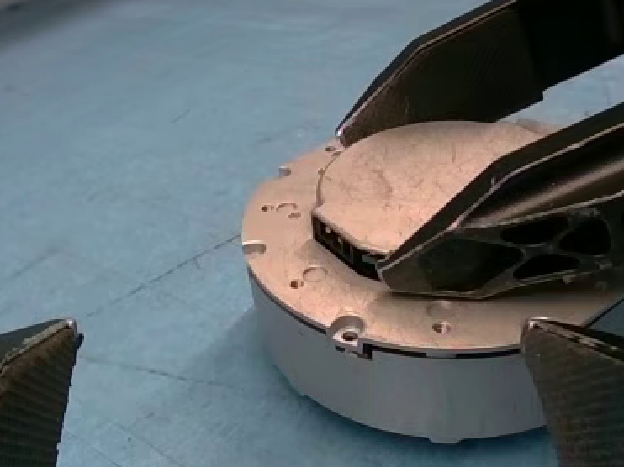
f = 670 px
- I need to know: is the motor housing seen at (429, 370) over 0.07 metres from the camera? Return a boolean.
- True
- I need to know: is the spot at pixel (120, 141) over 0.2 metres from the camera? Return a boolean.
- True
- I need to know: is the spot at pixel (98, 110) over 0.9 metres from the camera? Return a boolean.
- False
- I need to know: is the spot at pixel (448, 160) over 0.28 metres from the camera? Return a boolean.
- False
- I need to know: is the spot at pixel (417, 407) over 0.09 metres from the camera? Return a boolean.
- True
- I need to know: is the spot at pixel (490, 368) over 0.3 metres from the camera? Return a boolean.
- False
